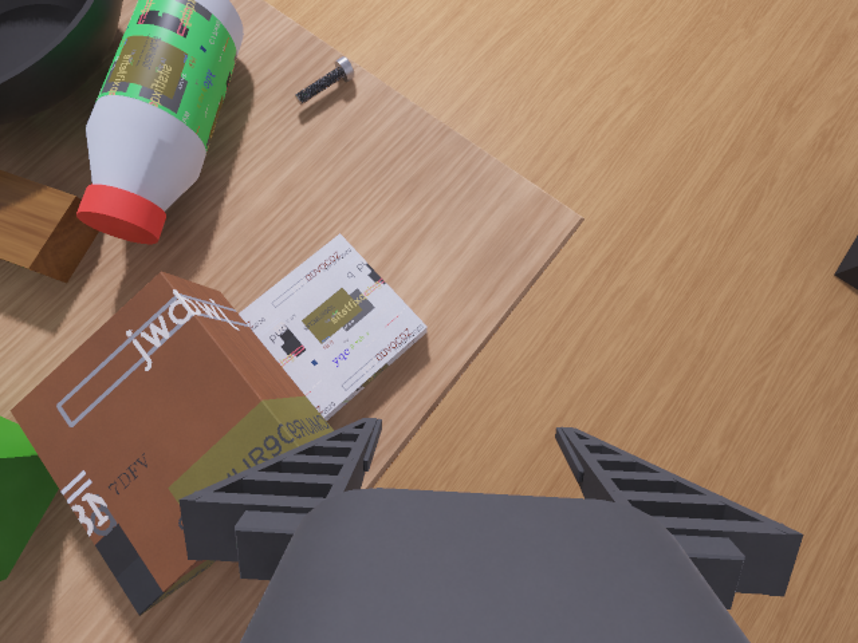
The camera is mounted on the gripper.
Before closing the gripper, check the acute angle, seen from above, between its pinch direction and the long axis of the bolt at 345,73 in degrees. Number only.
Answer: 43
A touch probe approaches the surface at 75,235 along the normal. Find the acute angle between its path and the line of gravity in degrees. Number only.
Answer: 90
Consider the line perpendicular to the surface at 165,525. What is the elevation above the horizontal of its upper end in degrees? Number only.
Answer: 81
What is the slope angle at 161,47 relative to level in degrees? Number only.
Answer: 22
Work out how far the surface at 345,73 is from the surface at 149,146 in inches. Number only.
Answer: 4
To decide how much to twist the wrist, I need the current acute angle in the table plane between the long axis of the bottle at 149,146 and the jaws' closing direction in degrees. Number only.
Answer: 85
